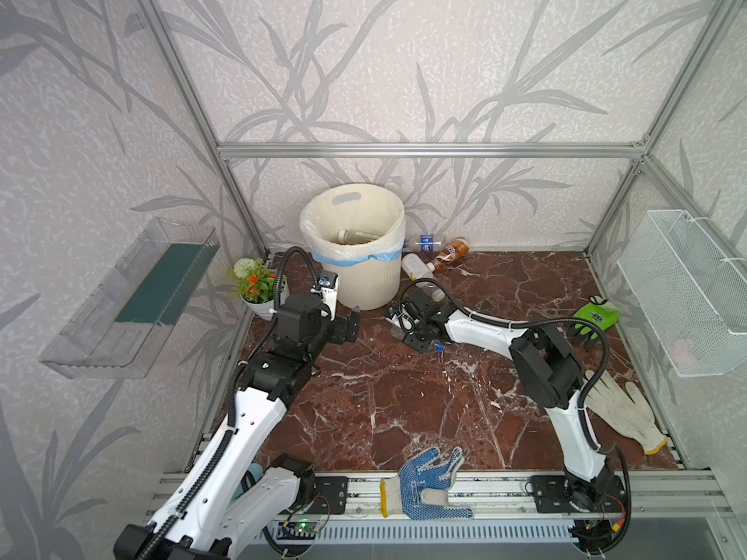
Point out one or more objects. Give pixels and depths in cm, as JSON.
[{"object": "white bin liner bag", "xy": [341, 225], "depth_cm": 107.5}]
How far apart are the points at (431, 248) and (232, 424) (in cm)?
86.9
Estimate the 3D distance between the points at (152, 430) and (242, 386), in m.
0.457
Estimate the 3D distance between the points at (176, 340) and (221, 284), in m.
0.231
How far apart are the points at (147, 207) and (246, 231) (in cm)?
41.7
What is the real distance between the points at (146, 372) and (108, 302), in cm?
17.3
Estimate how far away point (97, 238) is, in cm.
62.6
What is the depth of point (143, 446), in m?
0.728
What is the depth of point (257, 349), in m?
0.554
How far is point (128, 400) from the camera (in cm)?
69.5
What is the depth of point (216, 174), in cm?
99.9
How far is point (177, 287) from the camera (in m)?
0.656
